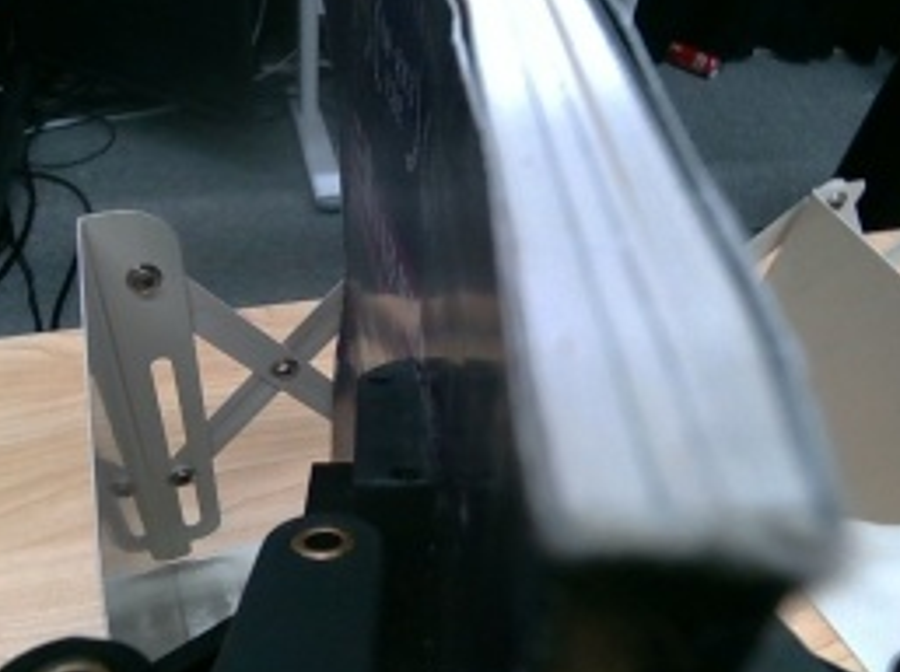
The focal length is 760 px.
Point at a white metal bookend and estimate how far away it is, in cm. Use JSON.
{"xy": [145, 309], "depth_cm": 21.8}
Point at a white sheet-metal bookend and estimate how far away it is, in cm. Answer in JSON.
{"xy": [316, 145], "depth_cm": 164.4}
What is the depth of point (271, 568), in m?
0.07
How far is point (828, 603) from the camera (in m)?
0.32
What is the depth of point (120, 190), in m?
1.55
